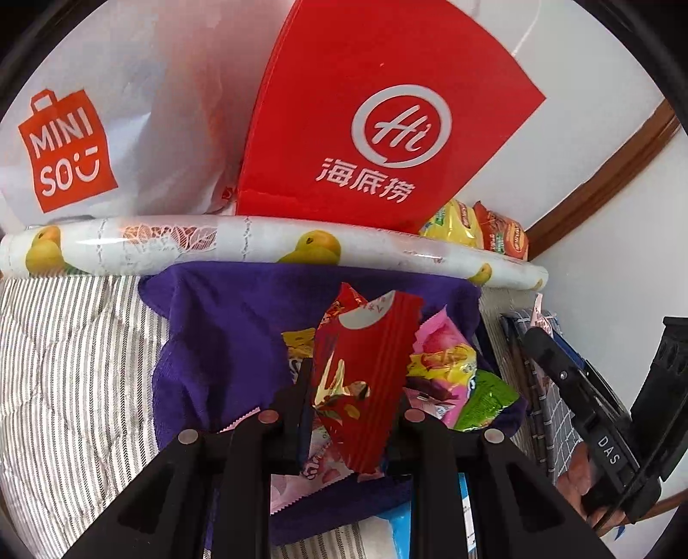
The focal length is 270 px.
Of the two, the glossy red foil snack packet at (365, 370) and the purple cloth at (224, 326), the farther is the purple cloth.
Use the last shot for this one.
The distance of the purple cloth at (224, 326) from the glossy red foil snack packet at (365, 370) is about 15.8 cm.
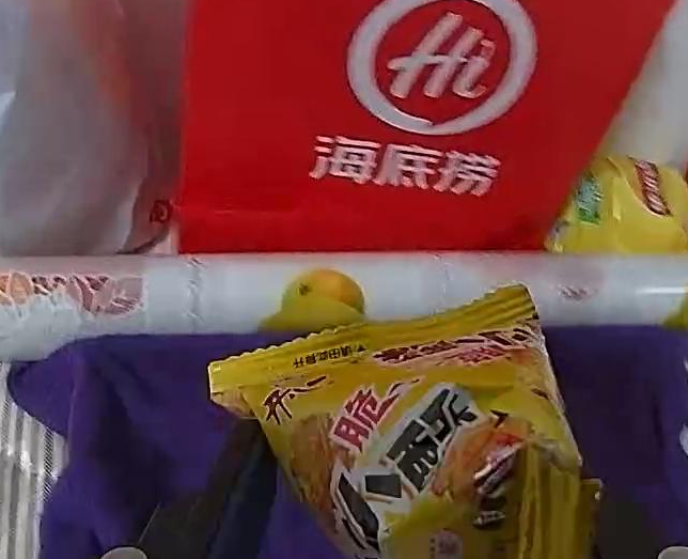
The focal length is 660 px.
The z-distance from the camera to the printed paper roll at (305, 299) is 30.5 cm.
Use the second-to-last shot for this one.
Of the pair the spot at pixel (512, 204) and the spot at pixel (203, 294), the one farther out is the spot at pixel (512, 204).
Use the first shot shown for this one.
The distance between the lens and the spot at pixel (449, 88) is 13.9 cm.
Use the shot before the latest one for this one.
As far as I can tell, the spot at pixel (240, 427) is 7.1 cm from the camera.
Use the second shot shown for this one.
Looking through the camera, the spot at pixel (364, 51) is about 27.4 cm away.
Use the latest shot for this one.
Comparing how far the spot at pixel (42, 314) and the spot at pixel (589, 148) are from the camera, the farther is the spot at pixel (589, 148).
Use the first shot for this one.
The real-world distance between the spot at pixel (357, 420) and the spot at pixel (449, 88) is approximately 22.1 cm.
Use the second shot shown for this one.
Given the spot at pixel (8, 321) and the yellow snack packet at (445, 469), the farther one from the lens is the spot at pixel (8, 321).
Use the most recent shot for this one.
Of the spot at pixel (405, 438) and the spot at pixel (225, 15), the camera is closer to the spot at pixel (405, 438).
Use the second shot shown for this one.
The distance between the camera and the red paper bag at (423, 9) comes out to 26.1 cm.
